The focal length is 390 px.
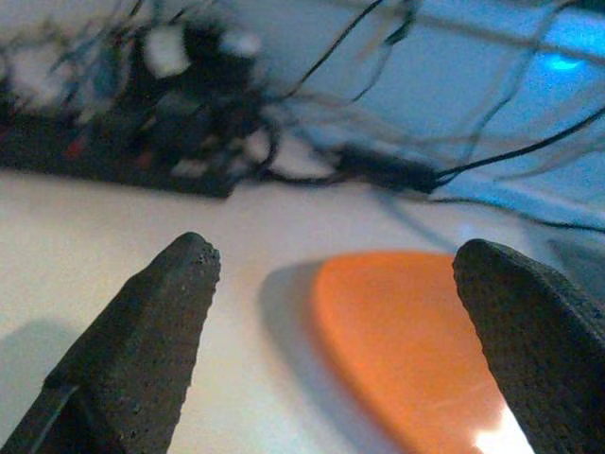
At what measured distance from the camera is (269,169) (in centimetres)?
40.2

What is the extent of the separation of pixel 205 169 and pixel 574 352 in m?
0.309

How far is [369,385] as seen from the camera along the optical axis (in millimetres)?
183

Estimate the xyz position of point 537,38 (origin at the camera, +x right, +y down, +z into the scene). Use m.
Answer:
(0.264, -0.219, 0.431)

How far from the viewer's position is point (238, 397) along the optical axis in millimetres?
178

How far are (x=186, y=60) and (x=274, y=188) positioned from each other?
19.9cm

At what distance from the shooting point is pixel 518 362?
7.5 cm

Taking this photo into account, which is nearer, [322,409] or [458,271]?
[458,271]

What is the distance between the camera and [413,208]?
0.445 metres

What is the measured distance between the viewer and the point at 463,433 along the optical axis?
17.9 centimetres

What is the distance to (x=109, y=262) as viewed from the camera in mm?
237

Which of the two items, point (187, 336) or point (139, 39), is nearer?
point (187, 336)

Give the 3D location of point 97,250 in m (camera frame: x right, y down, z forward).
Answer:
(-0.135, 0.013, 0.244)

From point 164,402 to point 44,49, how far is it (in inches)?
20.87

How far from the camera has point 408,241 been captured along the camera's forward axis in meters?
0.370

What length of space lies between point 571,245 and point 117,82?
59.1cm

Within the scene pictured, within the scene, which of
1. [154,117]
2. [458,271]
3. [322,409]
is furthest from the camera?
[154,117]

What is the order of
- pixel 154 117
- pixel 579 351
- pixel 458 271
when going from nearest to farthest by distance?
pixel 579 351 → pixel 458 271 → pixel 154 117

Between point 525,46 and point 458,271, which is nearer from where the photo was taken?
point 458,271

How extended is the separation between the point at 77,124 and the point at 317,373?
0.283 m

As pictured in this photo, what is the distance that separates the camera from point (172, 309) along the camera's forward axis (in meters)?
0.072

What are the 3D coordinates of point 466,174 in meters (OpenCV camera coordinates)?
(0.214, -0.074, 0.508)

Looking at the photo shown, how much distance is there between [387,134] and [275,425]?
433 mm
